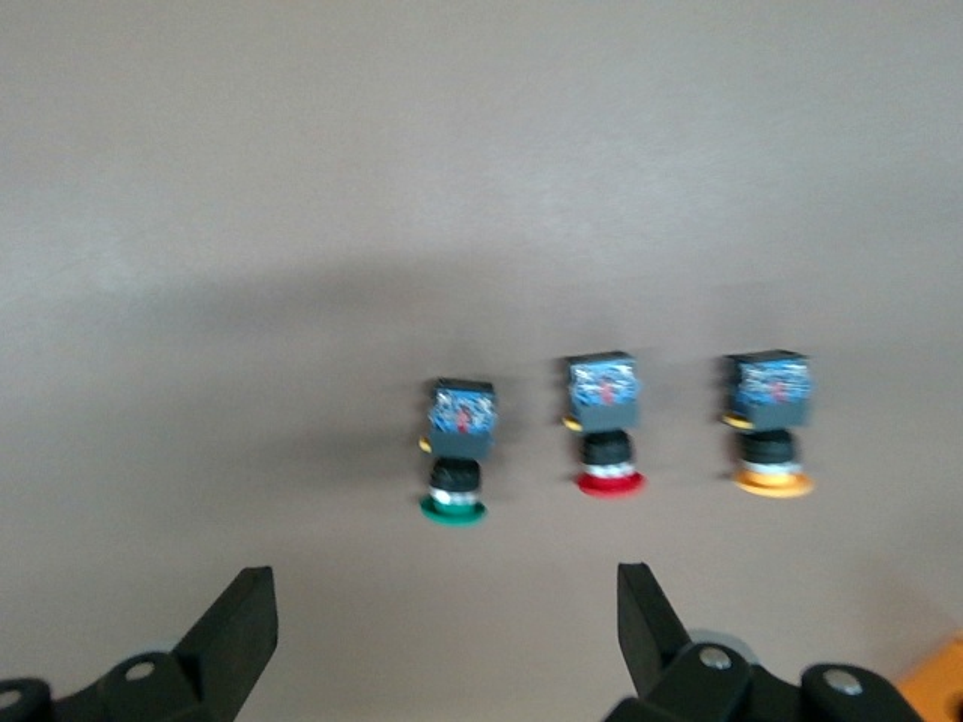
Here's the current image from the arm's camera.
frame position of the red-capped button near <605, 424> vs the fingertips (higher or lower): Higher
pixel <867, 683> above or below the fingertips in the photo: Below
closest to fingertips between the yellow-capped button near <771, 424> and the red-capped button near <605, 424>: The red-capped button
